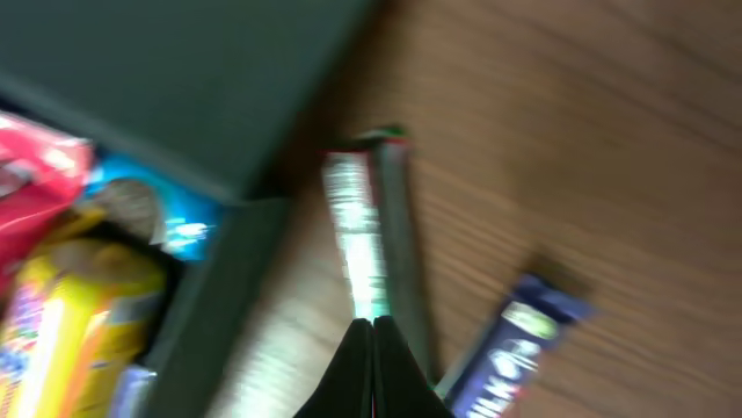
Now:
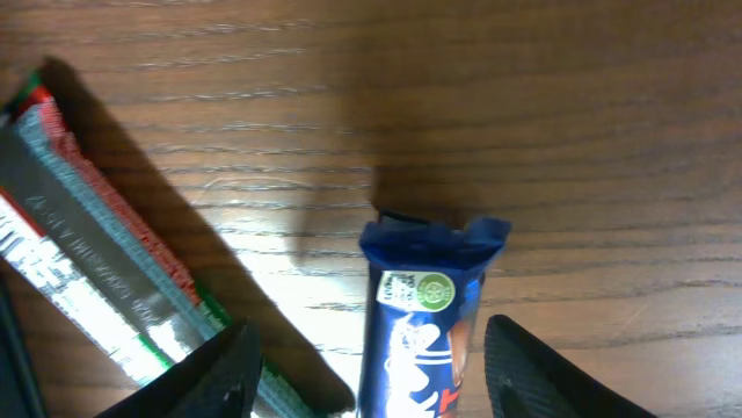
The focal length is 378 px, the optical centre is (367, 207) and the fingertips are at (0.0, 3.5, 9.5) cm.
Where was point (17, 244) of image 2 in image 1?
[350, 202]
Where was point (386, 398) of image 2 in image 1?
[482, 373]
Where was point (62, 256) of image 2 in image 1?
[374, 218]
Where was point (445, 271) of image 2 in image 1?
[552, 318]
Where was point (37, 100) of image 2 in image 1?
[396, 142]
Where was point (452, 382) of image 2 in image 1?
[529, 383]
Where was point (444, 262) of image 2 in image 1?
[553, 314]
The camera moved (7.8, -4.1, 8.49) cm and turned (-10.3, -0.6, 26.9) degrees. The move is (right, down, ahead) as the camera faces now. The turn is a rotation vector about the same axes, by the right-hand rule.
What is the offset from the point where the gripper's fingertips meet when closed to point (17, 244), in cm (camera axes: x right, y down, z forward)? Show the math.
Match in image 1: (350, 202)
Lens distortion: small
With the camera's turn undone = (350, 202) rotated by (10.3, 0.6, -26.9) degrees = (337, 143)
Parallax in x = 337 - 17 = 320 px
Pixels from centre = 337 - 367 = -30 px
Depth = (focal length * move right - pixels from centre * move ahead) / parallax = (378 * 7.8 - (-30) * 8.49) / 320 = (2948.4 - (-254.7)) / 320 = 3203.1 / 320 = 10.0 cm
Right of the camera = (x - centre x) * depth / focal length = (17 - 367) * 10.0 / 378 = -9.3 cm
Down from the camera = (y - centre y) * depth / focal length = (244 - 207) * 10.0 / 378 = 1.0 cm
Offset = (right, down, depth) - fingertips = (-9.3, 1.0, 10.0) - (0.0, 3.5, 9.5) = (-9.3, -2.5, 0.5) cm
Is that point where the fingertips would close? no
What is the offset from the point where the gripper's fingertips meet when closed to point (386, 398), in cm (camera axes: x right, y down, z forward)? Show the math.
Match in image 1: (482, 373)
Lens distortion: small
With the camera's turn undone = (482, 373) rotated by (10.3, 0.6, -26.9) degrees = (526, 234)
Parallax in y = 234 - 398 = -164 px
Pixels from centre = 234 - 207 = 27 px
Depth = (focal length * move down - pixels from centre * move ahead) / parallax = (378 * (-4.1) - 27 * 8.49) / (-164) = (-1549.8 - 229.23) / (-164) = -1779.03 / (-164) = 10.8 cm
Right of the camera = (x - centre x) * depth / focal length = (386 - 367) * 10.8 / 378 = 0.5 cm
Down from the camera = (y - centre y) * depth / focal length = (398 - 207) * 10.8 / 378 = 5.5 cm
Offset = (right, down, depth) - fingertips = (0.5, 5.5, 10.8) - (0.0, 3.5, 9.5) = (0.5, 2.0, 1.3) cm
Is that point where the fingertips would close? no
